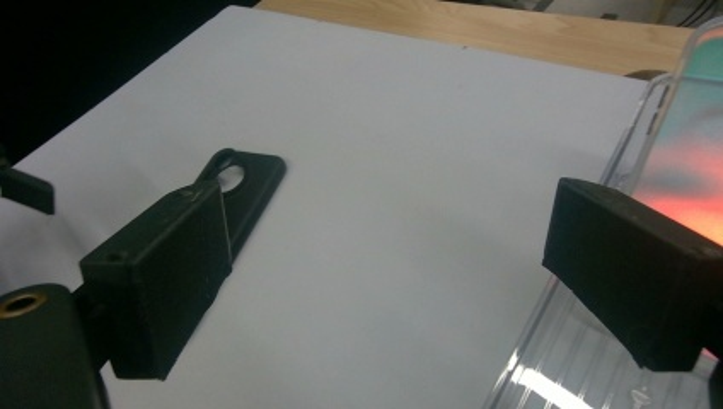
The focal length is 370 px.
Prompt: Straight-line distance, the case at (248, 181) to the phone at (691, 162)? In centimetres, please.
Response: 27.9 cm

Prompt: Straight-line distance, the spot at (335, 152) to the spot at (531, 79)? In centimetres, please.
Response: 17.2 cm

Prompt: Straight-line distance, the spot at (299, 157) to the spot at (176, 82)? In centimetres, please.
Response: 25.5 cm

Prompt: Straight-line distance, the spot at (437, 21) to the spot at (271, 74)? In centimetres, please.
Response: 20.0 cm

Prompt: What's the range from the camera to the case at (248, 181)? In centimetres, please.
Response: 30.7 cm

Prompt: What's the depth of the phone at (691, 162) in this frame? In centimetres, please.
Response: 16.1 cm

